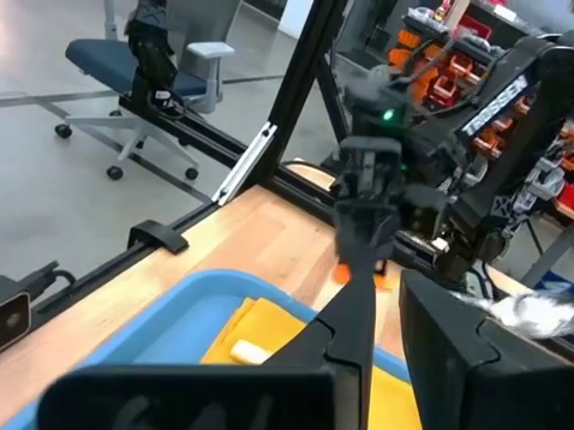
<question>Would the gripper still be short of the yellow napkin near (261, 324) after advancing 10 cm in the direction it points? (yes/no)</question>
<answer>Yes.</answer>
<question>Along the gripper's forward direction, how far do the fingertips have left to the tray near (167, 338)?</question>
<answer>19.4 cm.</answer>
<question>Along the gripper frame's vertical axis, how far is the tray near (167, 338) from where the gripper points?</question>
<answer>It's 17.0 cm down.</answer>
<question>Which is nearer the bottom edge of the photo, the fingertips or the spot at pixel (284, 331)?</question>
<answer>The spot at pixel (284, 331) is closer to the bottom edge than the fingertips.</answer>
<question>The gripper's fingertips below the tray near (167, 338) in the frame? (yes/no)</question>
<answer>No.</answer>
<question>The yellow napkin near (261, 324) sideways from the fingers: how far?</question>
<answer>About 9.9 cm left.</answer>
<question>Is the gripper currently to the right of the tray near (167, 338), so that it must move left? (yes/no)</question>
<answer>Yes.</answer>
